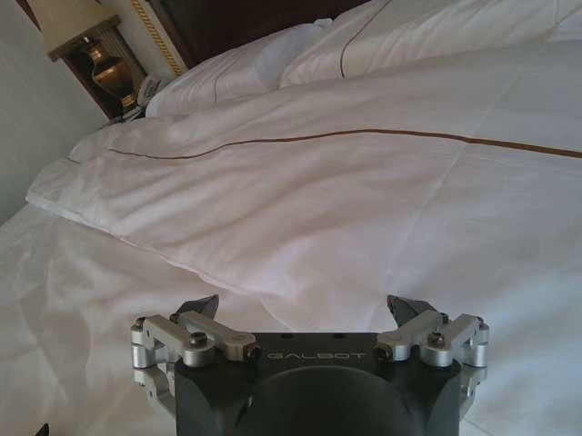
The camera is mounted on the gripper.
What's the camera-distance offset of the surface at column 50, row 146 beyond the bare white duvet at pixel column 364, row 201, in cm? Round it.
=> 263 cm
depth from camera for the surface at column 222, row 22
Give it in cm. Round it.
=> 147 cm
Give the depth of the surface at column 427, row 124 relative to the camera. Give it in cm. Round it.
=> 30 cm
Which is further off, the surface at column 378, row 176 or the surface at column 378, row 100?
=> the surface at column 378, row 100
